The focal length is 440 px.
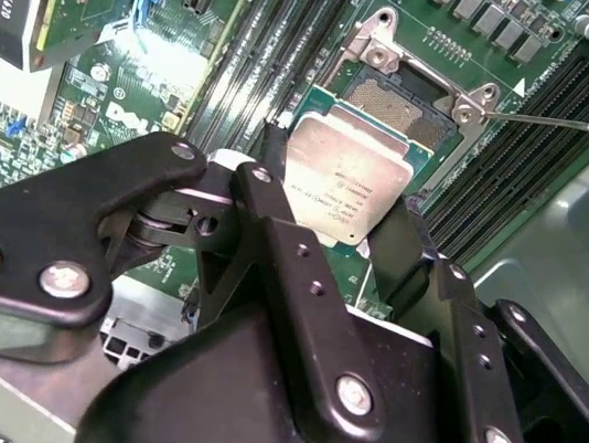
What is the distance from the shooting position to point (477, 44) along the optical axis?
175 mm

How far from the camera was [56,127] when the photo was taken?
0.207 meters

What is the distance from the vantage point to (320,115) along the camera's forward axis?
136 millimetres

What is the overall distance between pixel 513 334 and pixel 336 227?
6.8 centimetres

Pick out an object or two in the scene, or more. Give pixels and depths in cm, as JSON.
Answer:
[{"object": "cpu", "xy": [344, 179], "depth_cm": 14.4}, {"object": "thin locking lever", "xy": [566, 123], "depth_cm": 14.6}]

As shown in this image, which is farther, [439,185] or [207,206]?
[439,185]

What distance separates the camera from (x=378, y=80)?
182 millimetres

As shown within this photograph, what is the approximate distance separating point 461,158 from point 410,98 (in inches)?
1.58

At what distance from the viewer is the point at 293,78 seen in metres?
0.185

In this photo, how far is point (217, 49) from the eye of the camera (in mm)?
181

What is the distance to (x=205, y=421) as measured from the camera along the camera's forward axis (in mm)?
55

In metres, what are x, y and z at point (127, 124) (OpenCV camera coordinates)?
(-0.078, -0.045, 0.203)

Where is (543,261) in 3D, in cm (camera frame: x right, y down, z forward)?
(11.8, 1.9, 20.4)

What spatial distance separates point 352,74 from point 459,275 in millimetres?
103

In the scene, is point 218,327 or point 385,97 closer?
point 218,327

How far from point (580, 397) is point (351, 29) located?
14.7 centimetres

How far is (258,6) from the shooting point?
17.0 cm

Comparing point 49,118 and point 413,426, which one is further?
point 49,118
